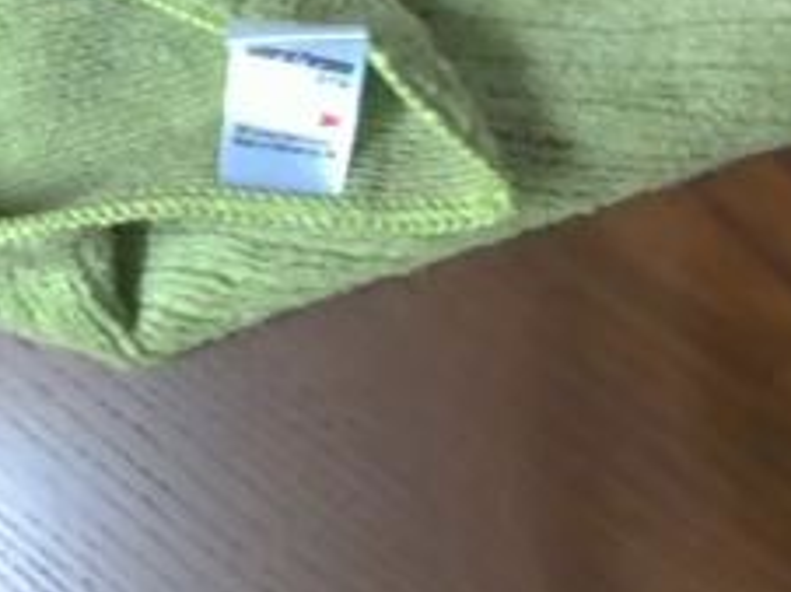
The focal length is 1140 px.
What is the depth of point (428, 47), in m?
0.201
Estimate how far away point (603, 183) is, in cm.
21.2
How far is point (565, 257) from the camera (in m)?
0.216
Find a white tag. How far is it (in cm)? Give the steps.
Position in the image: (295, 113)
Edge pixels: (227, 101), (359, 113)
Size in the image = √((359 - 227)² + (113 - 101)²) = 133 px
Physical size ≈ 2.3 cm
Depth = focal length × physical size / size in the image = 1140 × 2.3 / 133 = 19.7 cm
